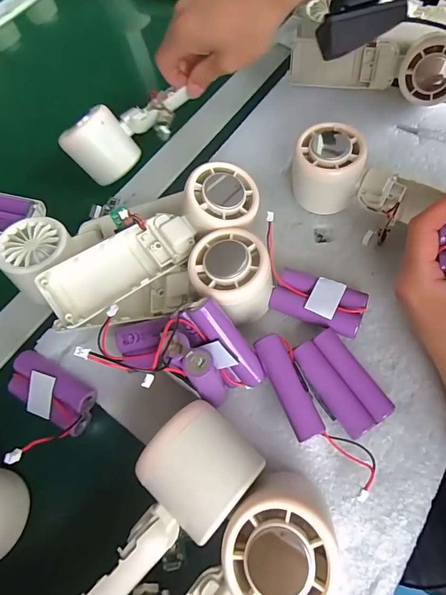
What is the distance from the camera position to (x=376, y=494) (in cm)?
23.5

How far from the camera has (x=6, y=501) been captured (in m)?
0.25

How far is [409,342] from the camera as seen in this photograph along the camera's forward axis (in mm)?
266

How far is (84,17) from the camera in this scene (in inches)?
25.73

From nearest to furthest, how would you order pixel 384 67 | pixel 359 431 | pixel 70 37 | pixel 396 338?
1. pixel 359 431
2. pixel 396 338
3. pixel 384 67
4. pixel 70 37

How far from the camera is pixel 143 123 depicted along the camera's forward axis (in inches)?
13.99

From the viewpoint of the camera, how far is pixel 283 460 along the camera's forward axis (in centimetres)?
24.9

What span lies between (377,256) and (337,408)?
12.9 centimetres

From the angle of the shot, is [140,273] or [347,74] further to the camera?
[347,74]

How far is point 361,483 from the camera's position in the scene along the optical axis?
0.782 ft

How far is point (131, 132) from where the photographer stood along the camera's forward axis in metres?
0.36

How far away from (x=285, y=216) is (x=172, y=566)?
262 mm

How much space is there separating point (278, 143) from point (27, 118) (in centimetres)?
57.7

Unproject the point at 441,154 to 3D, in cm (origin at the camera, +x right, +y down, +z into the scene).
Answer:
(19.7, -12.9, 32.8)

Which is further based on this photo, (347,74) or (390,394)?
(347,74)

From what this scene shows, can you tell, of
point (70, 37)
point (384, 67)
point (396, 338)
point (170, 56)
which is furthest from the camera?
point (70, 37)

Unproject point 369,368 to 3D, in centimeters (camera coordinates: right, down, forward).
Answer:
(10.3, 4.9, 26.5)

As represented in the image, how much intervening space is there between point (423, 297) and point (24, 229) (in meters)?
0.29

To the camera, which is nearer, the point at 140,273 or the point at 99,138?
the point at 140,273

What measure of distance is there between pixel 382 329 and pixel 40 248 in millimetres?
262

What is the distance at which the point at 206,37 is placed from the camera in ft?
0.97

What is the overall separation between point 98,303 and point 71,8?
0.65 metres

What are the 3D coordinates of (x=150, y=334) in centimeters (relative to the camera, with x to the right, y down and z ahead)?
(-4.9, 2.4, 26.5)
